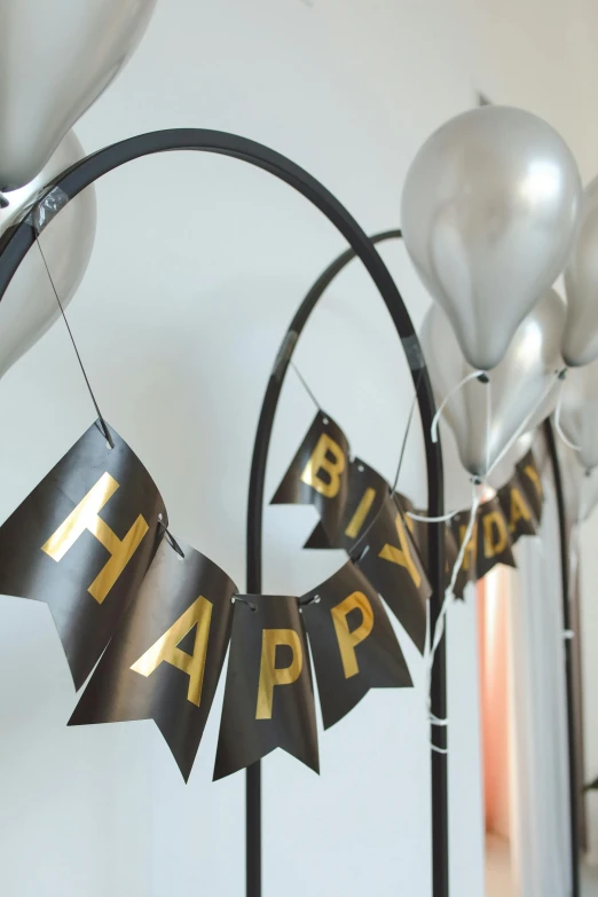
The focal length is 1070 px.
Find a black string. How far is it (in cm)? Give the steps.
Location: (75, 347)
Opposite edges: (36, 237), (111, 446)
Apparent span = √((111 - 36)² + (446 - 237)²) = 222 px
True span ≈ 19.5 cm
Depth = focal length · true span / apparent span = 1070 · 19.5 / 222 = 94.0 cm
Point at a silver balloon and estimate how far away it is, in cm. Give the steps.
Location: (490, 222)
Opposite edges: (477, 367), (502, 108)
Apparent span = √((502 - 477)² + (367 - 108)²) = 260 px
True span ≈ 28.6 cm
Depth = focal length · true span / apparent span = 1070 · 28.6 / 260 = 117.7 cm
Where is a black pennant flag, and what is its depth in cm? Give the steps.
Location: (165, 653)
Opposite edges: (144, 717), (199, 555)
Apparent span = √((199 - 144)² + (717 - 555)²) = 171 px
True span ≈ 15.6 cm
Depth = focal length · true span / apparent span = 1070 · 15.6 / 171 = 97.6 cm
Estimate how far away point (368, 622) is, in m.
1.187
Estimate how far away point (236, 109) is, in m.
1.673
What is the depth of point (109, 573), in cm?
93.1
